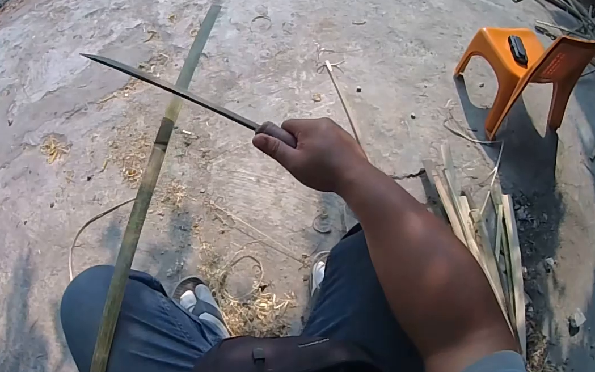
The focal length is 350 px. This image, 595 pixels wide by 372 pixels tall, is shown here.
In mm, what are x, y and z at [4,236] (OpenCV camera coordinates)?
(-880, 124, 775)

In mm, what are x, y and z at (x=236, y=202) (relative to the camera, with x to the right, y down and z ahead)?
(-154, 42, 870)

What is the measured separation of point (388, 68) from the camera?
107.8 centimetres

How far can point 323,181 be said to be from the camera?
394 mm

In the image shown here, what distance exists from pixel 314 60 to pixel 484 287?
0.93m

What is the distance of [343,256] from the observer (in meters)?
0.45

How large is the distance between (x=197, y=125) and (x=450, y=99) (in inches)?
31.05

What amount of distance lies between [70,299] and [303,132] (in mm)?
376

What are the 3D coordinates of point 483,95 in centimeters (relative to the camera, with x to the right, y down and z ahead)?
(63.5, -31.9, 103.5)

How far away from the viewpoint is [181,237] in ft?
2.71

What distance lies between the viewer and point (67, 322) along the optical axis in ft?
1.20

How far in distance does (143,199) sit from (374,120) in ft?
2.42

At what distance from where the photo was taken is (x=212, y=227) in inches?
33.50

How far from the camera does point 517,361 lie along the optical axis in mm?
247

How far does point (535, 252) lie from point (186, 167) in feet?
3.42

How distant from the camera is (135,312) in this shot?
389 mm

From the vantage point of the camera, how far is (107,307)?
359mm
